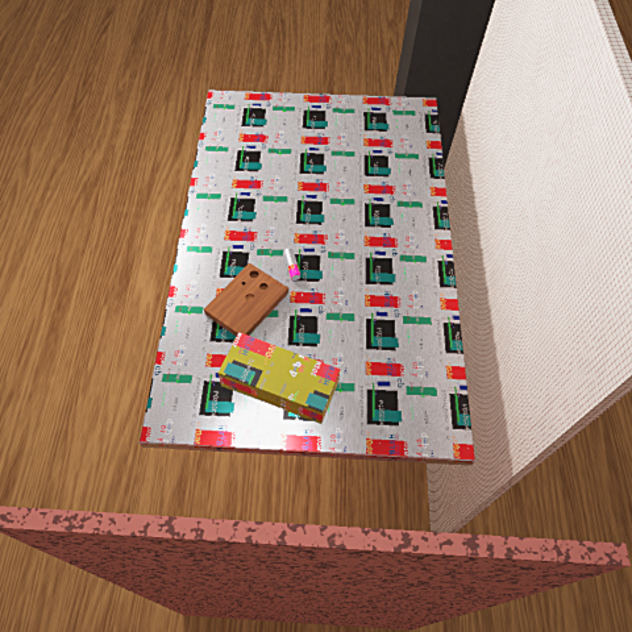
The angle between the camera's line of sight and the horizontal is 59 deg.
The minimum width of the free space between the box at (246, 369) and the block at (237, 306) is 1.2 centimeters.
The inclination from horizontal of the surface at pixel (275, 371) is 0 deg.
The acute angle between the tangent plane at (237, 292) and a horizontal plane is 0 deg.
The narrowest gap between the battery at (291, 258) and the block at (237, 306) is 2.6 centimeters.
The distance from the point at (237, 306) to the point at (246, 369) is 16.5 centimeters.
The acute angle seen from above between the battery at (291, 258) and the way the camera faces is 18 deg.
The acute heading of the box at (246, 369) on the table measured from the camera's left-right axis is 21 deg.
